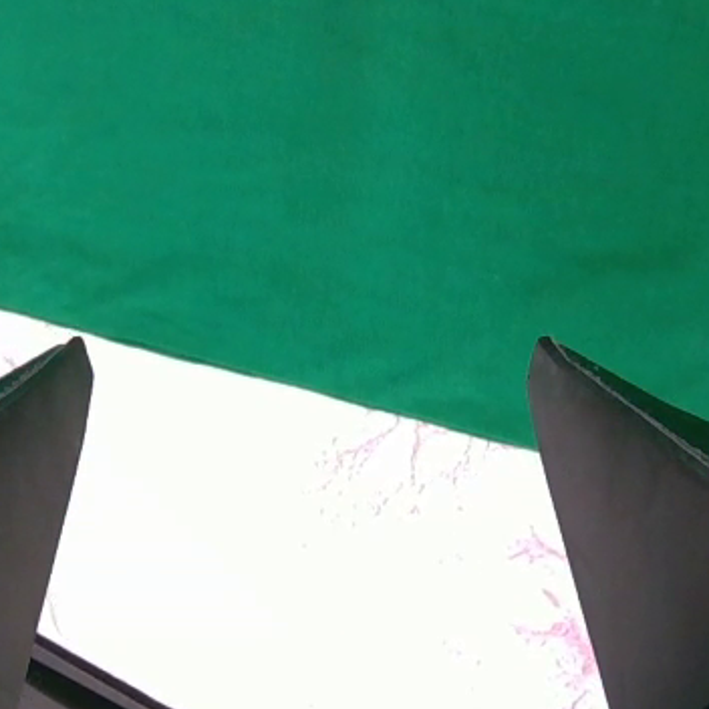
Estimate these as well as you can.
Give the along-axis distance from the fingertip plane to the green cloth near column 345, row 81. 4.6 inches
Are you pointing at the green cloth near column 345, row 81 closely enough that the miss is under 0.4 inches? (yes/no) no
